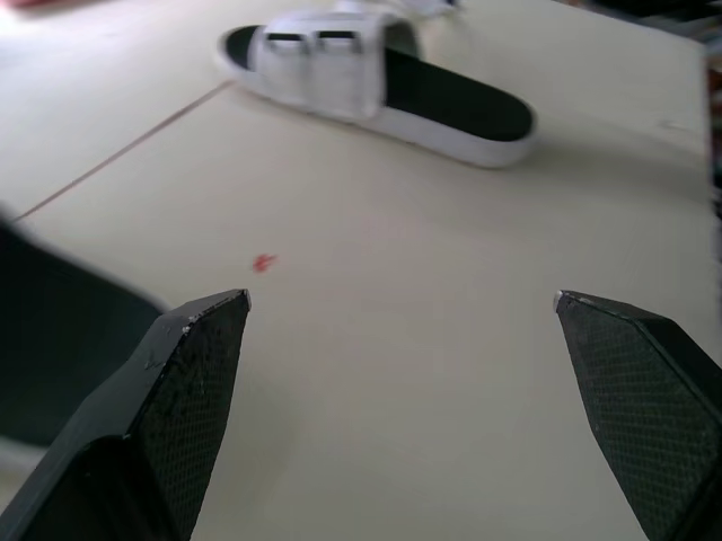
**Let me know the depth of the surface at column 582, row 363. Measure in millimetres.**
91 mm.

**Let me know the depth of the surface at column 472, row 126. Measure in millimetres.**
309 mm.

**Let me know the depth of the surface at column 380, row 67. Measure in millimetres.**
294 mm.

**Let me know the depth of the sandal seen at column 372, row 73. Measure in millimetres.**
295 mm.

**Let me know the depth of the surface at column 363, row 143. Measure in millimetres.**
321 mm.

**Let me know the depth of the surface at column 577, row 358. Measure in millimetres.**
93 mm.

